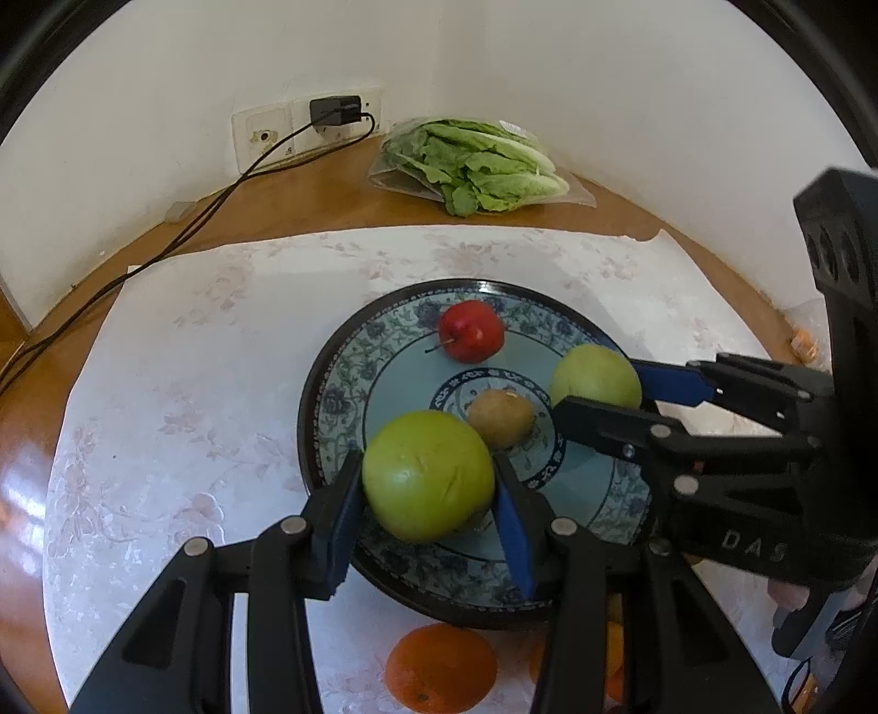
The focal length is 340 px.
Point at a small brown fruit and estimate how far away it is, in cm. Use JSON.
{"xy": [501, 415], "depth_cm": 13.1}
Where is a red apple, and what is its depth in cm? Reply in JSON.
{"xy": [471, 328], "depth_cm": 15.3}
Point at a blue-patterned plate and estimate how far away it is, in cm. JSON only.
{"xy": [376, 370], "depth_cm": 16.0}
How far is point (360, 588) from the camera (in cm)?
10.7
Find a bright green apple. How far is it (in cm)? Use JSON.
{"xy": [428, 467], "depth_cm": 9.2}
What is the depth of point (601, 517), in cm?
12.6
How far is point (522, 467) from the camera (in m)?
0.14
